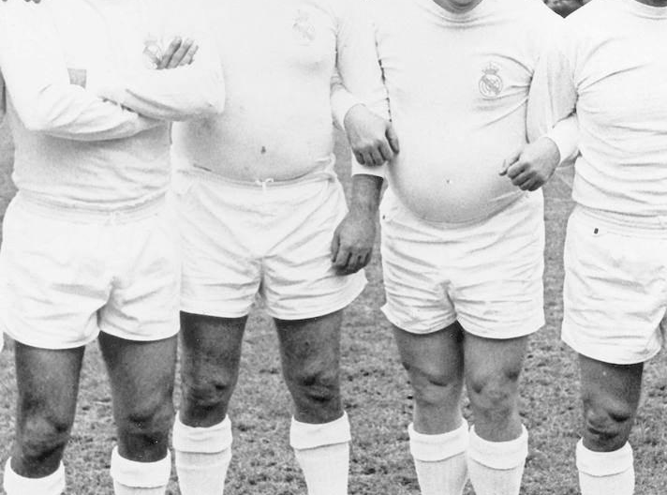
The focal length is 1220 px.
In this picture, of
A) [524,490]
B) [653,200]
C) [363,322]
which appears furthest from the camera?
[363,322]

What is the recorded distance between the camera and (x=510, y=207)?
416cm

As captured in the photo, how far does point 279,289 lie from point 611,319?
111 centimetres

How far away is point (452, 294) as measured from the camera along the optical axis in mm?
4146

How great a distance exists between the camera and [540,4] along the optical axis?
4.17 m

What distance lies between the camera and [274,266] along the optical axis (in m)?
4.12

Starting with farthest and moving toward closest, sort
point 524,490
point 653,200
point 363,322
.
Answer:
point 363,322 → point 524,490 → point 653,200

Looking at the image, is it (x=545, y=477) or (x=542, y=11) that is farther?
(x=545, y=477)

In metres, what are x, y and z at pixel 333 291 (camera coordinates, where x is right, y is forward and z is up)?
(0.00, 4.20, -0.15)

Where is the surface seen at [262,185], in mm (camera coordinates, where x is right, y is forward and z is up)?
(-235, 4127, 209)

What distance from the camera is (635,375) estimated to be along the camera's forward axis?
3859mm

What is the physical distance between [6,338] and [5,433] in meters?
1.77

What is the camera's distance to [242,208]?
162 inches

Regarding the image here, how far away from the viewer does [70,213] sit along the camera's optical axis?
377 centimetres

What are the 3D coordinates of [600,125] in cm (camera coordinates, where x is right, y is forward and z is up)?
(84, 380, 39)

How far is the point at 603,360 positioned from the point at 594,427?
10.0 inches

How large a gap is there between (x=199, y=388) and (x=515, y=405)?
108cm

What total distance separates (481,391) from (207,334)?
3.10 ft

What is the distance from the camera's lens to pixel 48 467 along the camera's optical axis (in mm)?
3900

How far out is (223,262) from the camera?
412 centimetres

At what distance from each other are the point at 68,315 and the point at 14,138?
1.92 ft

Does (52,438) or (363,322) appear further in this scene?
(363,322)

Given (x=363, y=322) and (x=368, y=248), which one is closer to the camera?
(x=368, y=248)
